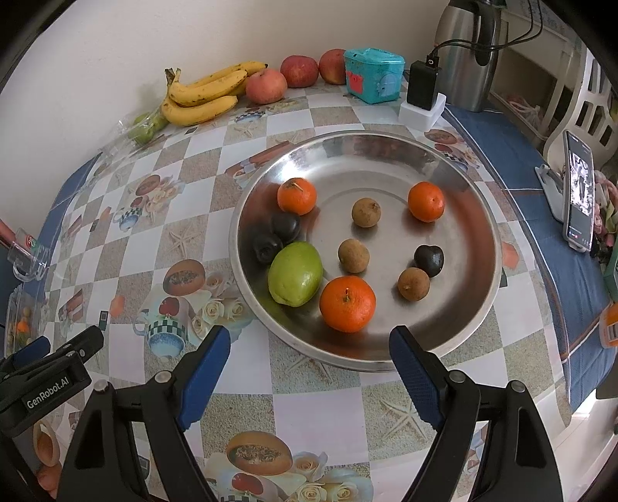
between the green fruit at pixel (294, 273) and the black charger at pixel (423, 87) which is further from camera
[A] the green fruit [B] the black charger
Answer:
B
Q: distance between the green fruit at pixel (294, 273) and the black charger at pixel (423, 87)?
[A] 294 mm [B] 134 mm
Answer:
A
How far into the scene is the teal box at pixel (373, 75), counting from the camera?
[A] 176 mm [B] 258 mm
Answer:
B
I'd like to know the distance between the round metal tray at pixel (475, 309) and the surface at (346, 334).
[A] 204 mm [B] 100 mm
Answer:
B
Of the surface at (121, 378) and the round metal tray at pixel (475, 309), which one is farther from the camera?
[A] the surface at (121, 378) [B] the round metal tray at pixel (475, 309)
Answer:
A
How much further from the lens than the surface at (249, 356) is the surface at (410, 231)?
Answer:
30 mm.
